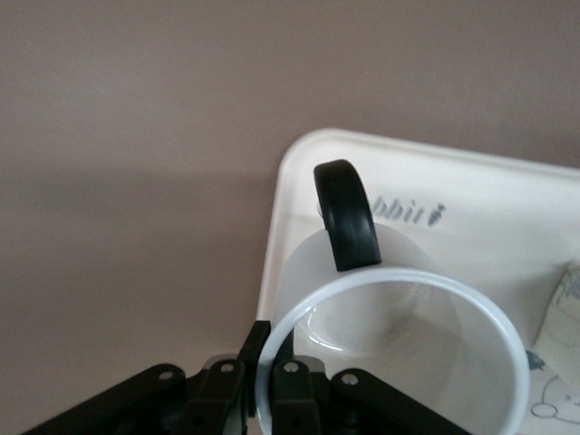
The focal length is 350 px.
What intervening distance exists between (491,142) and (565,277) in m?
0.11

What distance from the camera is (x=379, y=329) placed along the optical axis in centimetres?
19.9

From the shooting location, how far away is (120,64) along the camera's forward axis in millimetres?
244

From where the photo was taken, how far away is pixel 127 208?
0.855 ft

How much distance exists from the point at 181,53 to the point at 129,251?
0.487 feet

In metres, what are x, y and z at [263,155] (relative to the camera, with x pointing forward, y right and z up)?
(0.248, -0.021, 0.047)

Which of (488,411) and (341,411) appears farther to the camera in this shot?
(488,411)

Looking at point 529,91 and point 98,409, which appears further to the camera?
point 529,91

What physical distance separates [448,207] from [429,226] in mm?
18

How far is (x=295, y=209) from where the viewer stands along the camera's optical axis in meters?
0.25

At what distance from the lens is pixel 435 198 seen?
244 mm

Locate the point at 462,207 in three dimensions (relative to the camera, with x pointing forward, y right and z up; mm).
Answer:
(244, 118, 10)

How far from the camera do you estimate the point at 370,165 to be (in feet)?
0.79

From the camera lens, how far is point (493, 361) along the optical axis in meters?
0.14

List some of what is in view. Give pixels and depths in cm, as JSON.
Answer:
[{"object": "black handle", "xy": [344, 214], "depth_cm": 11.7}]

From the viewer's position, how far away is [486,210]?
0.24m

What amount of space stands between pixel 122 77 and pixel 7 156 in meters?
0.11

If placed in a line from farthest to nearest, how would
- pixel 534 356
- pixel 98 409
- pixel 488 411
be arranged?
pixel 534 356 → pixel 488 411 → pixel 98 409
